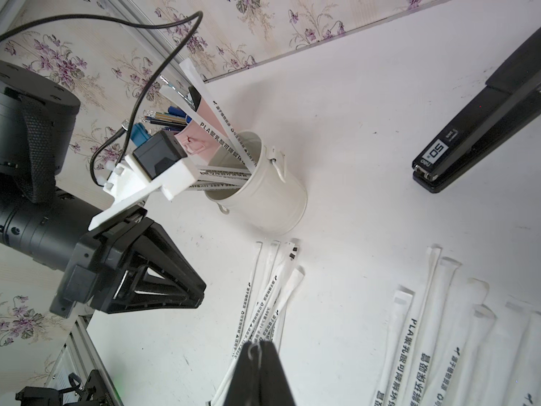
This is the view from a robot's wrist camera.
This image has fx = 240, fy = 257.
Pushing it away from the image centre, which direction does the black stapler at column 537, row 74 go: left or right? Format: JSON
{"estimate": "right"}
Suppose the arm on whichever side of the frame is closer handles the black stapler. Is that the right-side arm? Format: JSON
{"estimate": "yes"}
